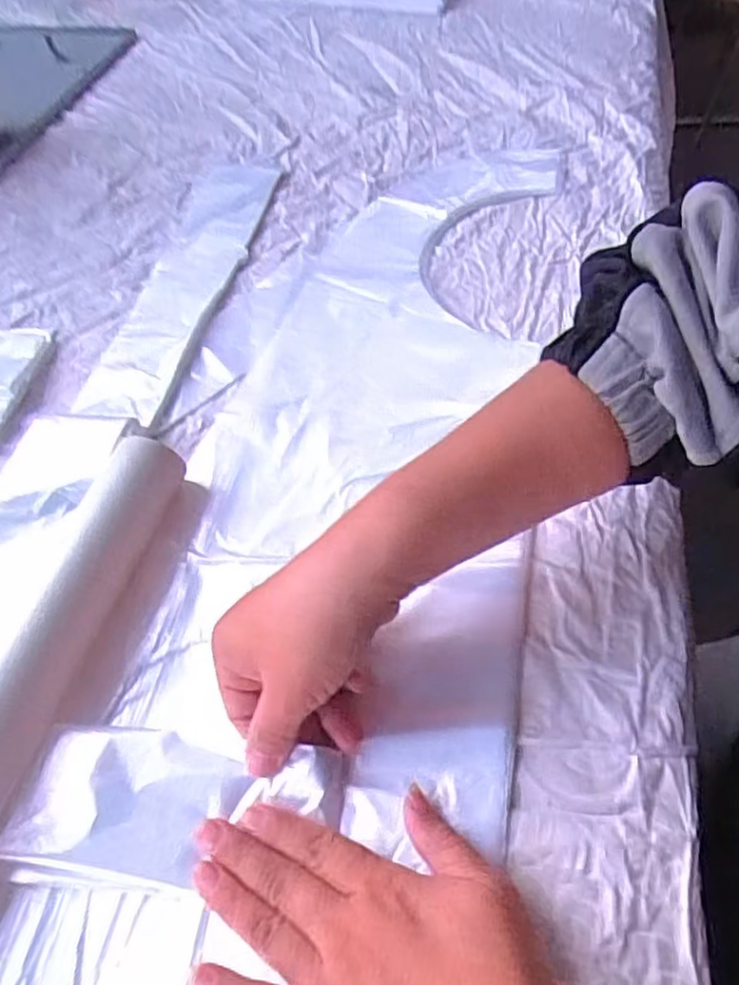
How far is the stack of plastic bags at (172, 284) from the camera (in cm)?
52.3
